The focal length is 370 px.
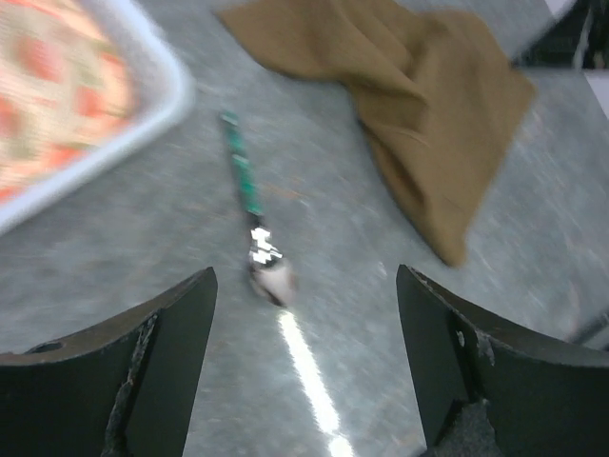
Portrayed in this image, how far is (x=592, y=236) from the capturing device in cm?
55.5

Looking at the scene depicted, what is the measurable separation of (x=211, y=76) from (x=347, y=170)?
7.16 inches

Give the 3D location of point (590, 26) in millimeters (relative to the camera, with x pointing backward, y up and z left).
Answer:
(-354, 195, -268)

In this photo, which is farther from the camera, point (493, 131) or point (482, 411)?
point (493, 131)

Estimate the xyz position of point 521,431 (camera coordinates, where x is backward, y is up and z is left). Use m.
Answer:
(-0.065, -0.036, -0.038)

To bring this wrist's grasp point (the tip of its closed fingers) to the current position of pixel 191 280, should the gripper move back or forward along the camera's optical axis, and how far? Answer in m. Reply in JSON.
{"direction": "back", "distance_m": 0.018}

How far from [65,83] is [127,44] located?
0.184 ft

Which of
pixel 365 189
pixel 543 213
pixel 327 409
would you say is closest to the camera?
pixel 327 409

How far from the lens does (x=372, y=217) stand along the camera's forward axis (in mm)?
429

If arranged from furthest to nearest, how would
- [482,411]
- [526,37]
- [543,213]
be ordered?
[526,37] > [543,213] > [482,411]

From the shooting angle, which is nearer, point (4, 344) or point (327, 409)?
point (4, 344)

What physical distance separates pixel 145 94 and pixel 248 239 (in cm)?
15.7

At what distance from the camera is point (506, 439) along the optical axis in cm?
7.1

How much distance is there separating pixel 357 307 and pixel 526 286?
0.250 m

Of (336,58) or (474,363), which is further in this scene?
(336,58)

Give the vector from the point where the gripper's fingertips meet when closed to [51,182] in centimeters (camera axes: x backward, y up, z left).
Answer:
(-8.1, 4.8, 15.9)

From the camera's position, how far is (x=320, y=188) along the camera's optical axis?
415mm

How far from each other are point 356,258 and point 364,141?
14.6 cm

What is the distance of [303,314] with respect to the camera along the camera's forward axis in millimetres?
372

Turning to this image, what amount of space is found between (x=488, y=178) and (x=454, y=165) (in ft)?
0.190

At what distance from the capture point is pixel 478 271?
463 millimetres

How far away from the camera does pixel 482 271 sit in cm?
46.5

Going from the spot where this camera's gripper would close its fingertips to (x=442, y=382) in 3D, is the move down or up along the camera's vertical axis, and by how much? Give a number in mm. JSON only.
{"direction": "down", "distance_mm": 22}

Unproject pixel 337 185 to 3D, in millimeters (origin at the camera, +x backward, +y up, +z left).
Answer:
(-424, 51, -31)

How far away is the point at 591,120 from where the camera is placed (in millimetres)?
629

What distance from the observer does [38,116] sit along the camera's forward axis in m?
0.256

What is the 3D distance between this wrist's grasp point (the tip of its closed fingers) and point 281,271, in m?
0.199
